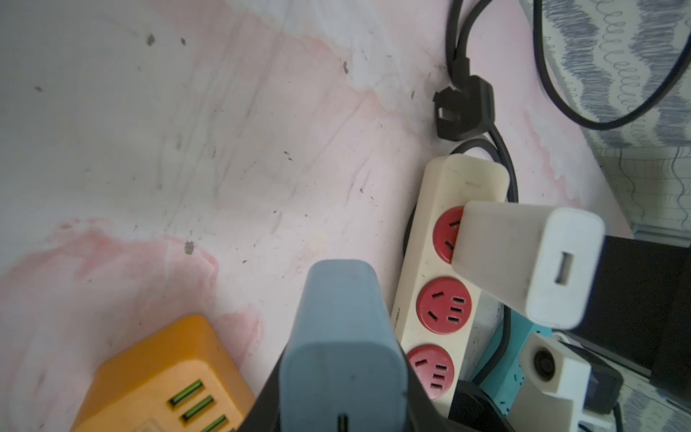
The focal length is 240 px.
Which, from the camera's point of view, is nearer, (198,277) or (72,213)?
(72,213)

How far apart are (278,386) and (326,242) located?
0.084m

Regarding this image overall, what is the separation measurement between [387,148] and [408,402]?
0.132m

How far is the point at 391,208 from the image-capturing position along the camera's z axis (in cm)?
17.3

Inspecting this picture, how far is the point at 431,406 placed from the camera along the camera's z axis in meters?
0.066

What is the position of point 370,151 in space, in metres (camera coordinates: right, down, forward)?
(0.019, -0.036, 0.158)

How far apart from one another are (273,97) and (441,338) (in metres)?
0.170

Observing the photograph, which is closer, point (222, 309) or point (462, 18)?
point (222, 309)

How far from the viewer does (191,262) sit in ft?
0.382

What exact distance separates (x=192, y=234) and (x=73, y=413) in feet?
0.273

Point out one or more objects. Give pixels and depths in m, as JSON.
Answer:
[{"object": "plug", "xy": [476, 108], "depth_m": 0.156}, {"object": "white charger", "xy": [524, 262], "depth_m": 0.100}]

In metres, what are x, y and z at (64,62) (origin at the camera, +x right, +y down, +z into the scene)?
(-0.100, -0.050, 0.087)

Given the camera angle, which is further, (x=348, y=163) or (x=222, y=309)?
(x=348, y=163)

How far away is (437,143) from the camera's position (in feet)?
0.616

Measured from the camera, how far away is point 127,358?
0.103 m

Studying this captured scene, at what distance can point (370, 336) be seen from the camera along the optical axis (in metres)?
0.066

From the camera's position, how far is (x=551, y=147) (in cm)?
28.9

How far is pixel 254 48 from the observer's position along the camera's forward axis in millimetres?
116
